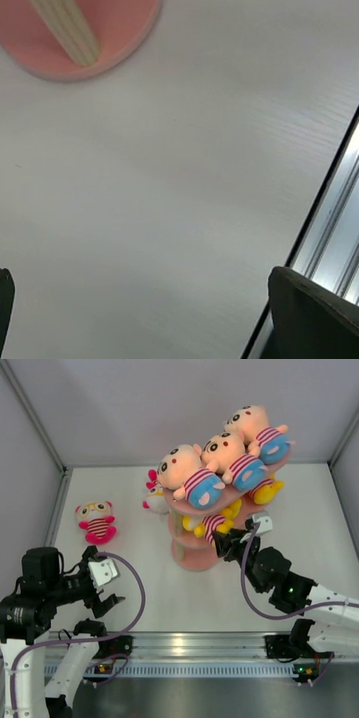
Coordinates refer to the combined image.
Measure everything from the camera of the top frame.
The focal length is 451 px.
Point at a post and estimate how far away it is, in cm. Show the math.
Location: (63, 15)
Opposite edges: (43, 19), (74, 0)
Span in the image = √((74 - 43)² + (19 - 0)²) = 36 px
Actual span ≈ 2.8 cm
Depth = focal length · actual span / span in the image = 451 · 2.8 / 36 = 35.1 cm
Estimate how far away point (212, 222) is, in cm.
40.6
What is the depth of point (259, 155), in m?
0.404
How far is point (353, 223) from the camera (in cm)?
38.1
